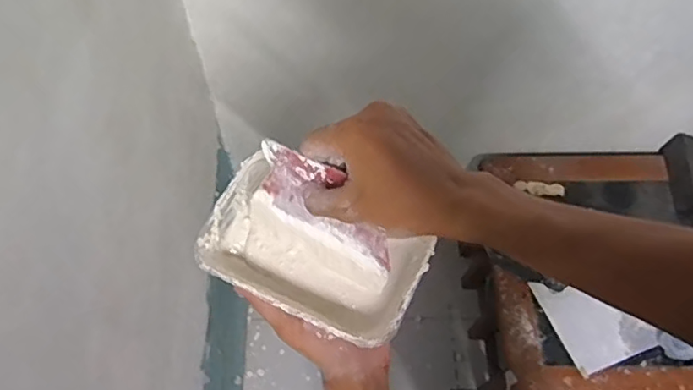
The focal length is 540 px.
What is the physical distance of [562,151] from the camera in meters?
1.24

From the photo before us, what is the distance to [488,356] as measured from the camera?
135.8 centimetres

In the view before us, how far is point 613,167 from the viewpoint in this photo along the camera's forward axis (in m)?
1.23

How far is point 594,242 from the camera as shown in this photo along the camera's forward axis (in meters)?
0.34

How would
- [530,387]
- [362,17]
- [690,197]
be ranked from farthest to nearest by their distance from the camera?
[690,197]
[530,387]
[362,17]

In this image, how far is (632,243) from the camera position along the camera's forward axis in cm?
34.0

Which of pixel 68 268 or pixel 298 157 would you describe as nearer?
pixel 298 157

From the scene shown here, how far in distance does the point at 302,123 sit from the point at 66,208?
2.267 ft

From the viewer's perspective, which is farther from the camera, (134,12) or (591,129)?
(591,129)

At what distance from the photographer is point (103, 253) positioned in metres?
0.56

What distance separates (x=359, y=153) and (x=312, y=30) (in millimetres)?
625

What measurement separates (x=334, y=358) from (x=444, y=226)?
0.516ft

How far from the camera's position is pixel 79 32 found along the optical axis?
0.49 m

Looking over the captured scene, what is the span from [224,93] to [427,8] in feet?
1.31

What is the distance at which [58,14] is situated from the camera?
45.9 cm

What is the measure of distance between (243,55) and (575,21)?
1.798 ft

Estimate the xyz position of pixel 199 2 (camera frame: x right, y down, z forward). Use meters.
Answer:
(-0.227, -0.294, 0.838)

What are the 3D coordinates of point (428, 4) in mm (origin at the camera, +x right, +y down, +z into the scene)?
(121, -290, 876)

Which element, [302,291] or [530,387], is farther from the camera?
[530,387]

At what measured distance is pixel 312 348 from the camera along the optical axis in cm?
42.5

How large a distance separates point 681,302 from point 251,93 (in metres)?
0.84

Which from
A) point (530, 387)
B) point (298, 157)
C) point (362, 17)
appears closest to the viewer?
point (298, 157)

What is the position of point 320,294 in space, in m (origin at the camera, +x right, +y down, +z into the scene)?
(-0.023, 0.084, 0.451)
